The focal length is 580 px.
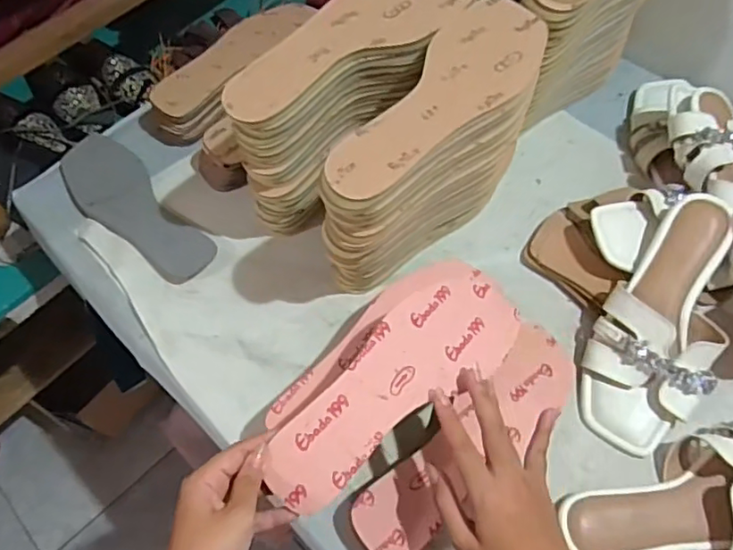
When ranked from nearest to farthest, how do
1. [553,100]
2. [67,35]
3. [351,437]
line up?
[351,437], [553,100], [67,35]

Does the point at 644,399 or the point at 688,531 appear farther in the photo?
the point at 644,399

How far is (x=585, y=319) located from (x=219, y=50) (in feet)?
1.653

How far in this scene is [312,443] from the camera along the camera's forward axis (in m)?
0.404

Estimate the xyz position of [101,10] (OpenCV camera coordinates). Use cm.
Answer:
(-35.4, -35.3, 74.5)

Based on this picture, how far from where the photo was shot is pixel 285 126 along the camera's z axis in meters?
0.463

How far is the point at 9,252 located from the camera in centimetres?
78.0

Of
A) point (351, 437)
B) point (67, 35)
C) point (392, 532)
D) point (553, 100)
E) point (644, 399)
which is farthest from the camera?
point (67, 35)

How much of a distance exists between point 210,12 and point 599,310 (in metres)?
0.830

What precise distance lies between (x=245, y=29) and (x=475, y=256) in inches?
15.70

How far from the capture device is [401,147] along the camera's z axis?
41.9 cm

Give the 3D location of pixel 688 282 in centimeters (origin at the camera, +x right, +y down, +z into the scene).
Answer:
(29.4, 0.7, 55.3)

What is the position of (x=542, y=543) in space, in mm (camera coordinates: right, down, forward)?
(113, 173, 382)

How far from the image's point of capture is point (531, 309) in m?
0.605

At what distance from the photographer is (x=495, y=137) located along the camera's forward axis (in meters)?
0.488

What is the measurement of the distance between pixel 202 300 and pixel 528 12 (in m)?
0.399

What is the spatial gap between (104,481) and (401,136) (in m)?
1.088

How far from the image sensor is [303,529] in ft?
1.586

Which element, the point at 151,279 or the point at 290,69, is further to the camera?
the point at 151,279

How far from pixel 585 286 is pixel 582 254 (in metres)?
0.038

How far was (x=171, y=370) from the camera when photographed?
21.31 inches

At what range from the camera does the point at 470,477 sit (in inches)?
15.54

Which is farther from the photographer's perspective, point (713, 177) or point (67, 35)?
point (67, 35)
